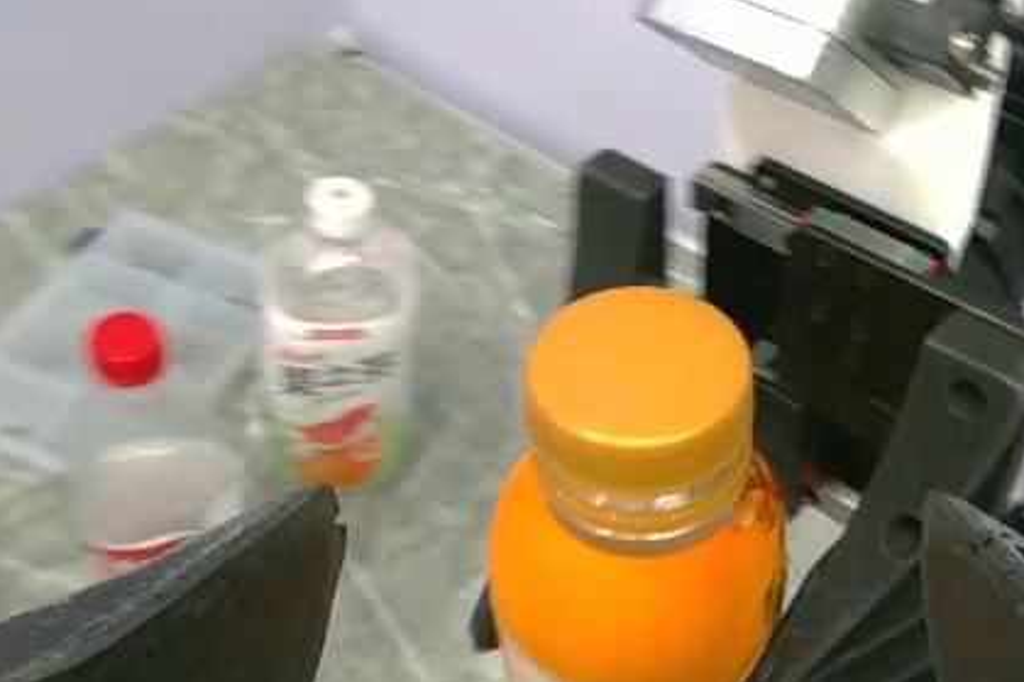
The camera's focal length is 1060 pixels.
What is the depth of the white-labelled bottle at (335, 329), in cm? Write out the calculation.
Actual size ≈ 7.9 cm
Opposite edges: (261, 323), (412, 337)
Apparent size = √((412 - 261)² + (337 - 323)²) = 152 px
Depth = focal length · actual size / apparent size = 1060 · 7.9 / 152 = 55.1 cm
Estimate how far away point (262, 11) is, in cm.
91.1
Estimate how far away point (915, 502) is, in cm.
21.1
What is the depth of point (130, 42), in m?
0.798
